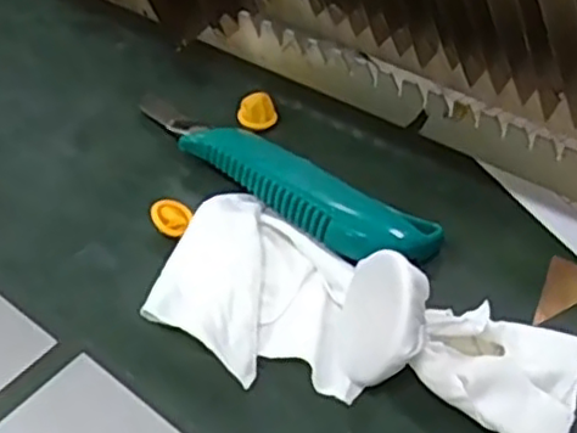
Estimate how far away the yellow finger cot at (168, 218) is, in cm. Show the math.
Edges: (149, 215), (192, 215)
True size across the line of sight ≈ 2.0 cm
Size in pixels = 192 - 149 = 43 px
Focal length ≈ 770 px
Distance from the camera = focal length · true size / size in pixels = 770 · 2.0 / 43 = 35.8 cm
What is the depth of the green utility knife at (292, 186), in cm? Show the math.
Edges: (141, 109), (435, 254)
True size across the line of sight ≈ 15.8 cm
Size in pixels = √((435 - 141)² + (254 - 109)²) = 328 px
Distance from the camera = focal length · true size / size in pixels = 770 · 15.8 / 328 = 37.1 cm
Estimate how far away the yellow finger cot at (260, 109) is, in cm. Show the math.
Edges: (236, 113), (277, 113)
True size across the line of sight ≈ 2.2 cm
Size in pixels = 277 - 236 = 41 px
Distance from the camera = focal length · true size / size in pixels = 770 · 2.2 / 41 = 41.3 cm
